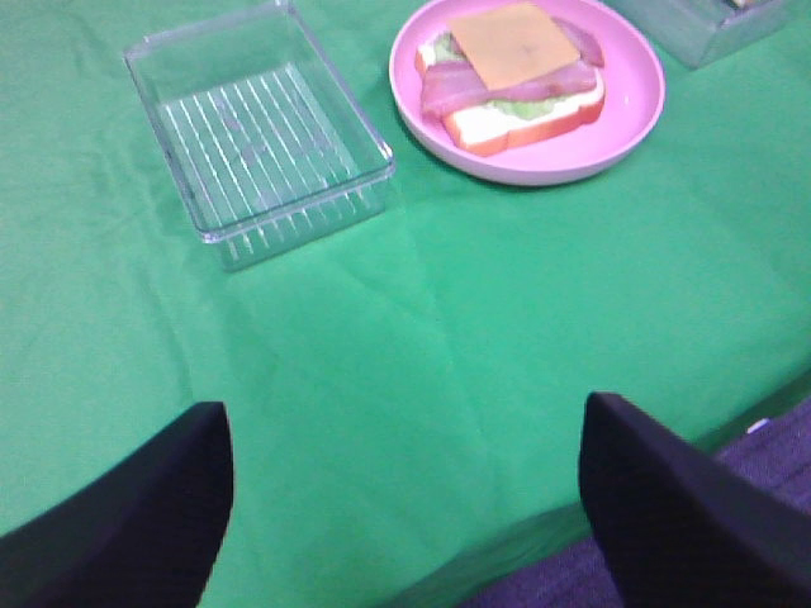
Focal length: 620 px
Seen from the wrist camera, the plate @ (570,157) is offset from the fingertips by 13.2 centimetres right.
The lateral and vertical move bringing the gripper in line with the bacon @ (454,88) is 4.4 centimetres right and 3.7 centimetres up.
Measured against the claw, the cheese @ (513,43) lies right.
